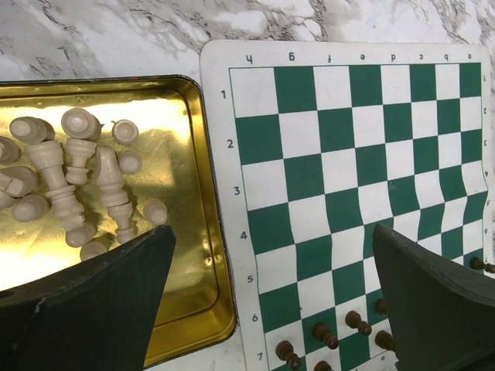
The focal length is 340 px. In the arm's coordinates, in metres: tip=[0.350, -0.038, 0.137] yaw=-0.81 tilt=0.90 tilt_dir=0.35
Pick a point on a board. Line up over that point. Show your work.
Board: pixel (349, 127)
Spot straight below the gripper: (218, 209)
Gap right in the picture ≈ 0.131 m
Gap up in the picture ≈ 0.064 m
Picture right, in the arm's axes = (cos(yaw), sin(yaw)) = (cos(-0.81), sin(-0.81)) = (0.689, -0.724)
Picture up, in the arm's axes = (-sin(yaw), cos(yaw)) = (0.724, 0.689)
Move = gap right × picture right + gap up × picture up = 0.131 × (0.689, -0.724) + 0.064 × (0.724, 0.689) = (0.137, -0.051) m
New position = tip + move = (0.350, -0.038) + (0.137, -0.051) = (0.487, -0.089) m
Distance to move = √(0.137² + (-0.051)²) = 0.146 m
Lined up before the move (within 0.02 m)? 0.146 ≥ 0.02, so no
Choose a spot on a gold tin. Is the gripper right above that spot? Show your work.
Gold tin: pixel (18, 251)
Spot straight below the gripper: (218, 209)
Gap right in the picture ≈ -0.118 m
Gap up in the picture ≈ -0.022 m
Picture right, in the arm's axes = (cos(yaw), sin(yaw)) = (cos(-0.81), sin(-0.81)) = (0.689, -0.724)
Picture up, in the arm's axes = (-sin(yaw), cos(yaw)) = (0.724, 0.689)
Move = gap right × picture right + gap up × picture up = -0.118 × (0.689, -0.724) + (-0.022) × (0.724, 0.689) = (-0.097, 0.070) m
New position = tip + move = (0.350, -0.038) + (-0.097, 0.070) = (0.253, 0.032) m
Distance to move = √((-0.097)² + 0.070²) = 0.120 m
Lined up (within 0.02 m)? 0.120 ≥ 0.02, so no
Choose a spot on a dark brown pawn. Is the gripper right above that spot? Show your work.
Dark brown pawn: pixel (322, 335)
Spot straight below the gripper: (218, 209)
Gap right in the picture ≈ 0.100 m
Gap up in the picture ≈ -0.124 m
Picture right, in the arm's axes = (cos(yaw), sin(yaw)) = (cos(-0.81), sin(-0.81)) = (0.689, -0.724)
Picture up, in the arm's axes = (-sin(yaw), cos(yaw)) = (0.724, 0.689)
Move = gap right × picture right + gap up × picture up = 0.100 × (0.689, -0.724) + (-0.124) × (0.724, 0.689) = (-0.021, -0.158) m
New position = tip + move = (0.350, -0.038) + (-0.021, -0.158) = (0.329, -0.196) m
Distance to move = √((-0.021)² + (-0.158)²) = 0.159 m
Lined up (within 0.02 m)? 0.159 ≥ 0.02, so no
